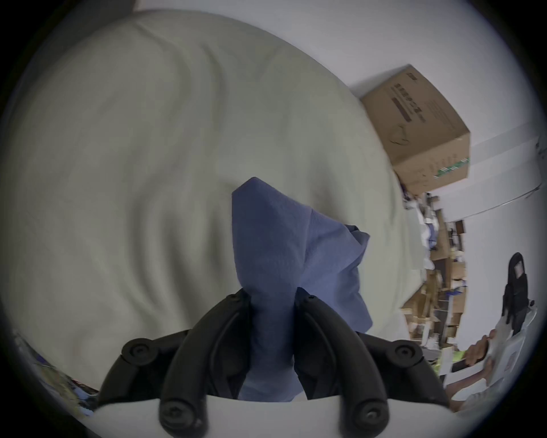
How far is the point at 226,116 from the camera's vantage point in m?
0.185

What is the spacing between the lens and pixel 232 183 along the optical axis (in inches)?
6.69

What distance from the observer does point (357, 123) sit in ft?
1.659

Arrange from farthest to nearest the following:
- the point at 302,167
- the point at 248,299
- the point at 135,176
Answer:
the point at 302,167 → the point at 135,176 → the point at 248,299

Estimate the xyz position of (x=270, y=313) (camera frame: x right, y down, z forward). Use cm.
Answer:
(-0.2, 5.6, 8.6)

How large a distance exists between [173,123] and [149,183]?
8.1 cm

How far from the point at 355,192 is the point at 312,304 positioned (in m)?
0.301

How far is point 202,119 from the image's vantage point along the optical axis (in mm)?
165

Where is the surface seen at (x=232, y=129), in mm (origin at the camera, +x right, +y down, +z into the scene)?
(-53, -117, 186)

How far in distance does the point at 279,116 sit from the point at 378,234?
0.339 meters

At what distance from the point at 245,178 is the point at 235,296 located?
0.129 m

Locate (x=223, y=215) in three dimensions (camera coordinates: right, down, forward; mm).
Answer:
(-50, -4, 157)

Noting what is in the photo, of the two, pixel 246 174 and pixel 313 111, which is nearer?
pixel 246 174

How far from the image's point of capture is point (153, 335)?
0.092m

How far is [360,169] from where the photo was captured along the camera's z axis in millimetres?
369

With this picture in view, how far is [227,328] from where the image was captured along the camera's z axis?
0.210 ft

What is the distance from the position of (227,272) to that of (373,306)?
1.046ft

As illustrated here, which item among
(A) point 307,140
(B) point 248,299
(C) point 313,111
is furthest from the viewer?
(C) point 313,111

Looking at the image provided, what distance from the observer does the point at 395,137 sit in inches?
24.58

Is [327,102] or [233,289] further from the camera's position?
[327,102]

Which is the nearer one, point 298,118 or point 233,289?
point 233,289

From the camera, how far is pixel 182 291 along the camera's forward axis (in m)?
0.119
